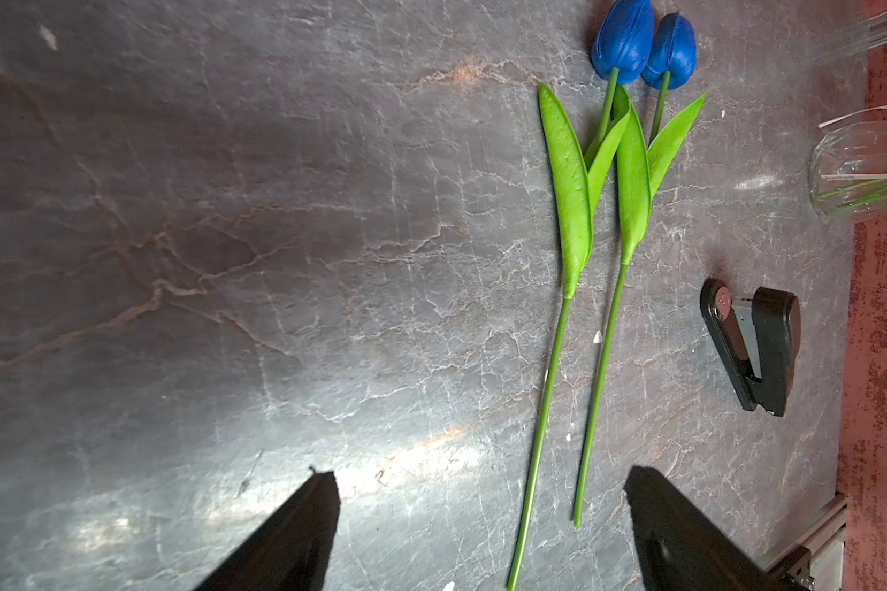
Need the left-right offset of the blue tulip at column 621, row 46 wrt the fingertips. 3.1 inches to the right, approximately.
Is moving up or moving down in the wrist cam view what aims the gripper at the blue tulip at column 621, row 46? It's up.
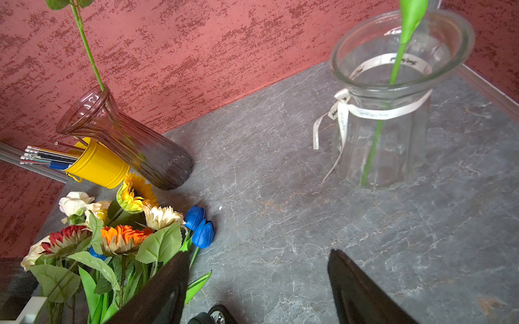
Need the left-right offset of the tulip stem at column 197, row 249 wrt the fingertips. 4.0 inches to the left, approximately.
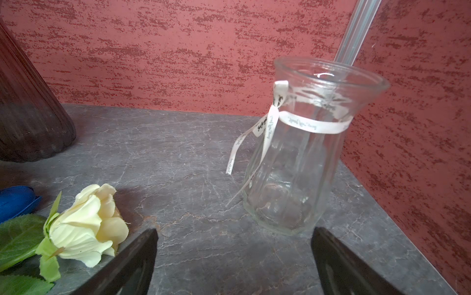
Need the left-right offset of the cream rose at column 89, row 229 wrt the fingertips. 5.0 inches to the left, approximately.
